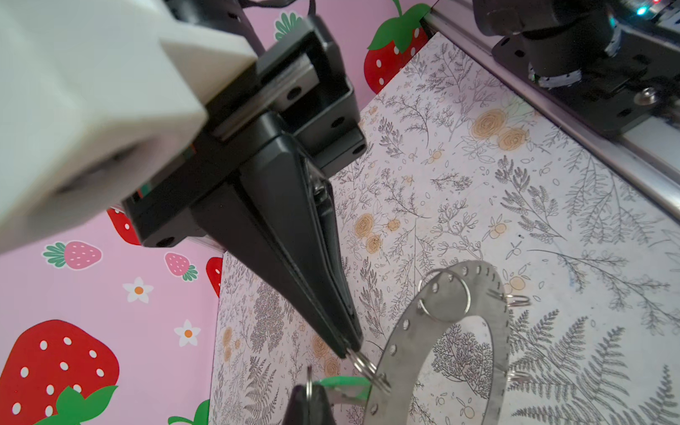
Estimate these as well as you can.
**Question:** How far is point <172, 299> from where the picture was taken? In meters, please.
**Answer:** 0.641 m.

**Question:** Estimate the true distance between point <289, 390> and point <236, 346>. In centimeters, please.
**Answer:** 20.7 cm.

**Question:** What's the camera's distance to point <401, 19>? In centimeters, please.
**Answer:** 57.7 cm.

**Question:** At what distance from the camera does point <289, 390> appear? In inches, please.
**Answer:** 16.1 in.

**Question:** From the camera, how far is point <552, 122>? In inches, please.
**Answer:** 13.3 in.

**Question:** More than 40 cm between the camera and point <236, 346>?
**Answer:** Yes.

